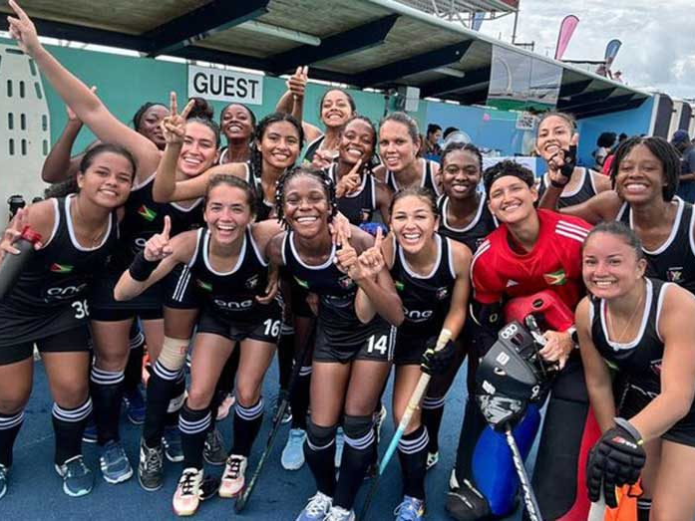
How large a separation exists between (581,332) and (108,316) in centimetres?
222

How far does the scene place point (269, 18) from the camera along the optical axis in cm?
633

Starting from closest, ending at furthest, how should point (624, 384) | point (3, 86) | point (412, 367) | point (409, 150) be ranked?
point (624, 384), point (412, 367), point (409, 150), point (3, 86)

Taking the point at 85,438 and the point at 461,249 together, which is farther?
the point at 85,438

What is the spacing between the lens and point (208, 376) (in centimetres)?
278

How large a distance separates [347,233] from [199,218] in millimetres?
954

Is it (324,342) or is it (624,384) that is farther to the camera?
(324,342)

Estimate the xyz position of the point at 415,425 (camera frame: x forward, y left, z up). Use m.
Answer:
(2.66, -0.31, -0.76)

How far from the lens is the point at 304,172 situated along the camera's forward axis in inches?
102

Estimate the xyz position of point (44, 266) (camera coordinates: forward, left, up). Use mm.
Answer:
(2590, 1340, -26)

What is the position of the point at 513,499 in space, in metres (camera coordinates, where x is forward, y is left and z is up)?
(2.84, -0.82, -1.19)

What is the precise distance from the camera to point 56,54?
5.43 m

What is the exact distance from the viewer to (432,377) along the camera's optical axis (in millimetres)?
2668

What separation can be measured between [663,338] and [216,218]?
1856 millimetres

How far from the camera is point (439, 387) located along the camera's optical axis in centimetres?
292

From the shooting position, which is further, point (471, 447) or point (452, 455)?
point (452, 455)

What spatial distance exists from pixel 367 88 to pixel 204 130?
691 cm

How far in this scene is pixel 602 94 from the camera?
1537cm

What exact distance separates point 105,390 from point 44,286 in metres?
0.68

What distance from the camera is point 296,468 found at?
126 inches

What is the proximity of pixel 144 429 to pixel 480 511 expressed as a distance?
1.71 m

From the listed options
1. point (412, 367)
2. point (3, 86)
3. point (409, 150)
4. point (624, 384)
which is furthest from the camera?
point (3, 86)

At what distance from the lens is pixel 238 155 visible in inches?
137
